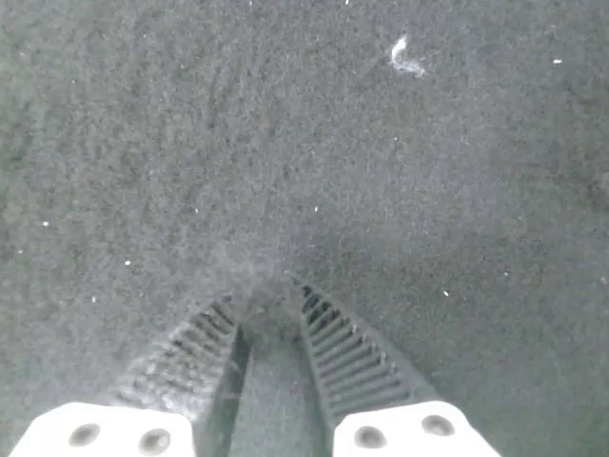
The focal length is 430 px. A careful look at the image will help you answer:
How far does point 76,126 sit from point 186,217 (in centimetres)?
4.8

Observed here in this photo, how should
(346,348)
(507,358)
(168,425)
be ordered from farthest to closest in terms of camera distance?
(507,358) → (346,348) → (168,425)

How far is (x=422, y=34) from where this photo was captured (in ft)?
0.460

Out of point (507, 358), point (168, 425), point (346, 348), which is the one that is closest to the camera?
point (168, 425)

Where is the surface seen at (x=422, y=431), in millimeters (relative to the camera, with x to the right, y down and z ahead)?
(21, 36, 75)

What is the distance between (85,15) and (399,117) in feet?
0.361

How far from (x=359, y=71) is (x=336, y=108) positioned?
0.046ft

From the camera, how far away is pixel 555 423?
0.131 metres

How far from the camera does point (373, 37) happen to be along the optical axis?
14.1 centimetres

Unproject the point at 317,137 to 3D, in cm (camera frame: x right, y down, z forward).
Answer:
(0.6, -2.7, 13.9)

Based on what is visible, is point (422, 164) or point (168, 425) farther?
point (422, 164)

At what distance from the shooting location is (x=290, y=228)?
0.138 m

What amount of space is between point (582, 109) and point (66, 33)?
0.558ft

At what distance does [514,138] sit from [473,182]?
19 millimetres

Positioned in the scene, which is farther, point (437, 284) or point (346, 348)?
point (437, 284)

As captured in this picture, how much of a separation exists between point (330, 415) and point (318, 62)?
4.18 inches

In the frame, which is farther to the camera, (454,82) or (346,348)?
(454,82)

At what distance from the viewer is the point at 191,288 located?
0.453ft

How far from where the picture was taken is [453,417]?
0.078m

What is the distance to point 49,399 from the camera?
138 millimetres

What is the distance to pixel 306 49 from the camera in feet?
0.464

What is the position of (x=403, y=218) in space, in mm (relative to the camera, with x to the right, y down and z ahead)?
(33, -1, 137)

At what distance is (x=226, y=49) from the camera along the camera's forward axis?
143mm
